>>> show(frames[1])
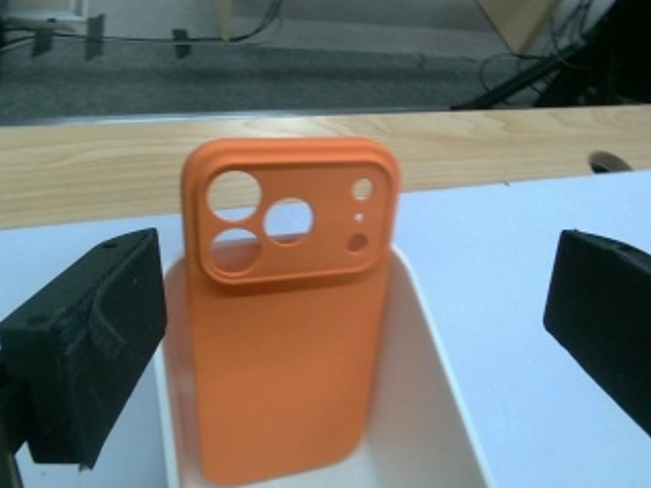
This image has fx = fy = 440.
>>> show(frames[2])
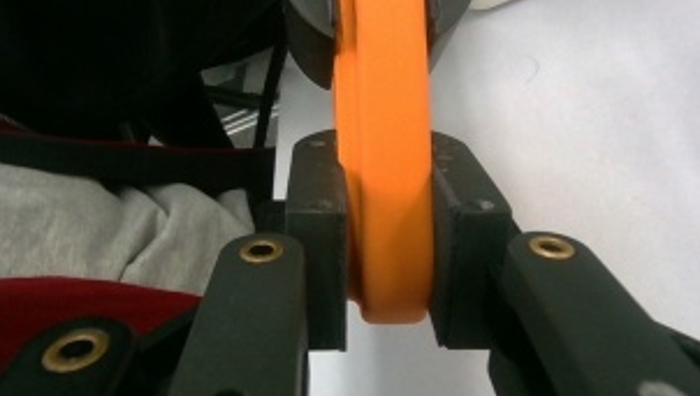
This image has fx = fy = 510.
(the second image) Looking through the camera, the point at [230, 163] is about 42.0 centimetres away.
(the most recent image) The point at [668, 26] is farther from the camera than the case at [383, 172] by 16.6 centimetres.
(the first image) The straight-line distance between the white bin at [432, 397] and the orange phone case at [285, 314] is 6.2 centimetres.
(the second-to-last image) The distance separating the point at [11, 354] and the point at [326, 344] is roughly 12.9 centimetres.
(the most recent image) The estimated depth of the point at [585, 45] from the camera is 27.2 centimetres.
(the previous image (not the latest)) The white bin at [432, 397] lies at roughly 16.2 centimetres from the camera.
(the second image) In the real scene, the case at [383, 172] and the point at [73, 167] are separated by 31.4 centimetres, point to point.
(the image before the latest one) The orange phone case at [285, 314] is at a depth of 16.5 centimetres.
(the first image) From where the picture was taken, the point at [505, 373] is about 27.0 centimetres away.
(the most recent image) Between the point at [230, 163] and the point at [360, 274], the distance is 34.7 centimetres.
